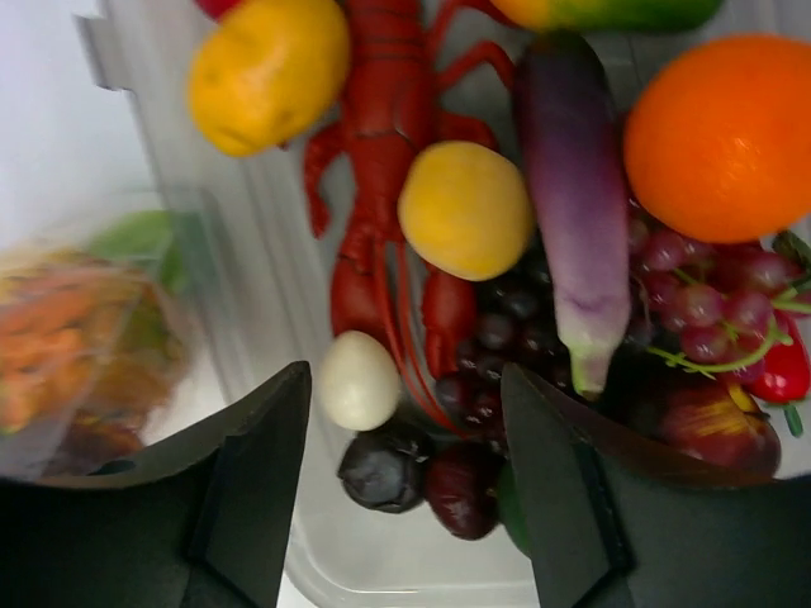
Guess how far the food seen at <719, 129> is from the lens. 17.3 centimeters
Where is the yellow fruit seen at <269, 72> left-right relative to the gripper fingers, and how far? Left: 6.1 centimeters
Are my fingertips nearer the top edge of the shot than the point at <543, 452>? Yes
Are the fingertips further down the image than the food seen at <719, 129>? Yes
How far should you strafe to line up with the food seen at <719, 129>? Right: 11.1 centimeters
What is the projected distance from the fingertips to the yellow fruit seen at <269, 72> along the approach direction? 14.2 centimeters
